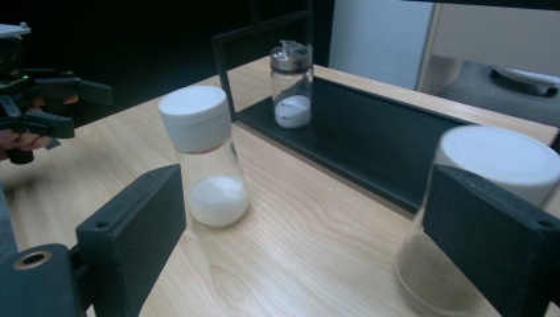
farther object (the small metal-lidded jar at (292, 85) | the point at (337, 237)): The small metal-lidded jar at (292, 85).
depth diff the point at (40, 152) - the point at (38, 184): 6.3 centimeters.
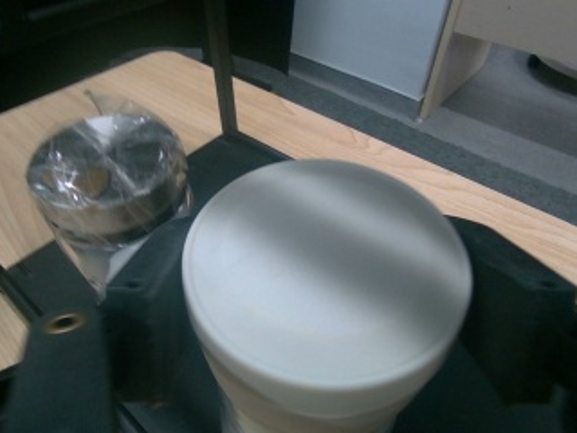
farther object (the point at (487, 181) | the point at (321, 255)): The point at (487, 181).
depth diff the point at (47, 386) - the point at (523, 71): -181.9 centimeters.
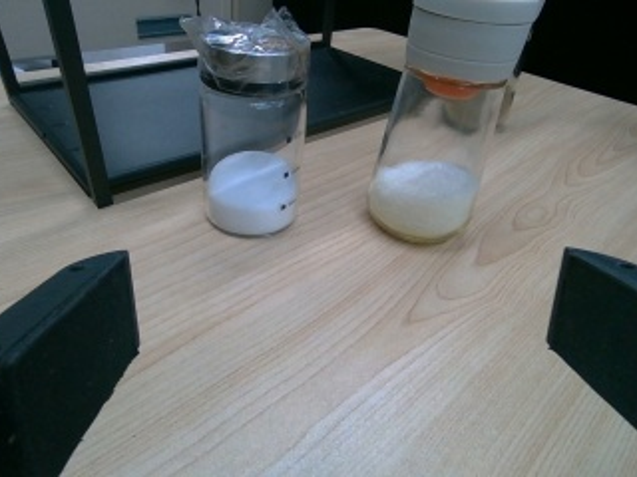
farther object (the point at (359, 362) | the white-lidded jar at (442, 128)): The white-lidded jar at (442, 128).
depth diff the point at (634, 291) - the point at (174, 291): -13.8 centimeters.
